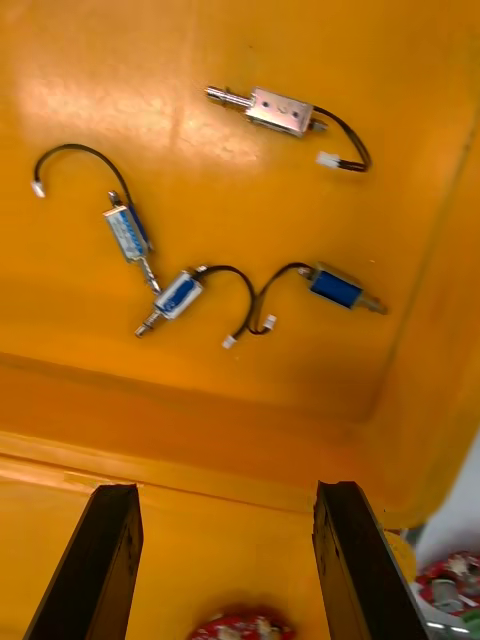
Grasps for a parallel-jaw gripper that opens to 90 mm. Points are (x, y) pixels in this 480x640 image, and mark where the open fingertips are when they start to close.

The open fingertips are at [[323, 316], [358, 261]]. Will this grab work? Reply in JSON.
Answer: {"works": true}

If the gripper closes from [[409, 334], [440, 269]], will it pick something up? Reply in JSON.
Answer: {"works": false, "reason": "misses"}

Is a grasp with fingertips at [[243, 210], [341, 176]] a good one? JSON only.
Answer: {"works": false, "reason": "finger_hits_object"}

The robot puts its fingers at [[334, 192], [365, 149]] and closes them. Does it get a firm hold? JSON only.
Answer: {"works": true}

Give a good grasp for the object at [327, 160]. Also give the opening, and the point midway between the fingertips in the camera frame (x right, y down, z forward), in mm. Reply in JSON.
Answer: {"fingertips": [[330, 193], [341, 139]], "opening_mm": 26, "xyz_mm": [54, -73, 200]}

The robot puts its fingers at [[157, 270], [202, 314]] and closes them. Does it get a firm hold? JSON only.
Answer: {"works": true}

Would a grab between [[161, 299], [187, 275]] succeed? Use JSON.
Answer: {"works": false, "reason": "too_narrow"}

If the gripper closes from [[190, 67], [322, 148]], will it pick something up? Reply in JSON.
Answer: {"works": false, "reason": "blocked"}

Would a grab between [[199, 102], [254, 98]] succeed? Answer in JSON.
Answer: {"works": false, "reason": "finger_hits_object"}

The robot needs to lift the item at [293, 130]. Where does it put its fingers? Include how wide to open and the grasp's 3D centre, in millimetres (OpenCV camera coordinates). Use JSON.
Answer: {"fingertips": [[245, 144], [270, 68]], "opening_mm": 37, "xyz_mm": [14, -103, 199]}

